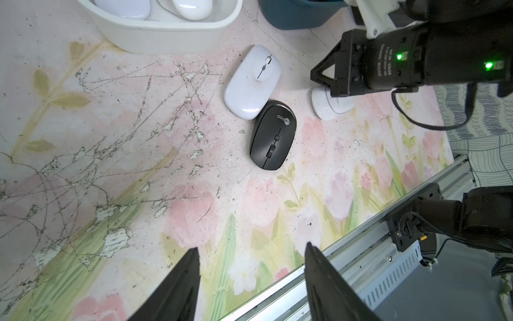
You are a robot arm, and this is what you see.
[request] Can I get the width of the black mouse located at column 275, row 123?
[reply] around 5.8 centimetres
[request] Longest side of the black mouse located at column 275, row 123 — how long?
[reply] around 9.0 centimetres
